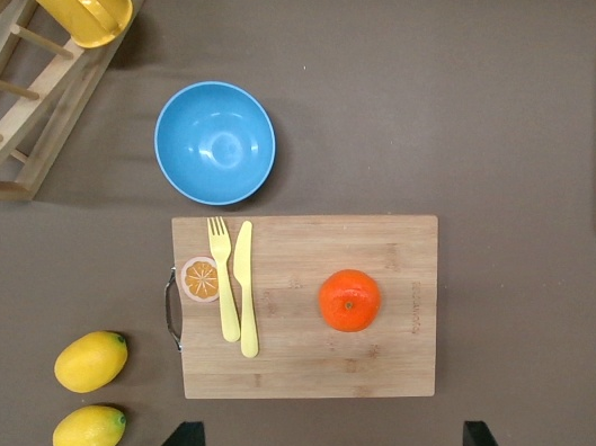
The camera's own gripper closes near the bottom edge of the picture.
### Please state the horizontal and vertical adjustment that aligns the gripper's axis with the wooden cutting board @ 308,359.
left 6.2cm, then down 9.5cm

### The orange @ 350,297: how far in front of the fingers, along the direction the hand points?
approximately 33.3cm

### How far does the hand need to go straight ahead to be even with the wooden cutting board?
approximately 39.6cm

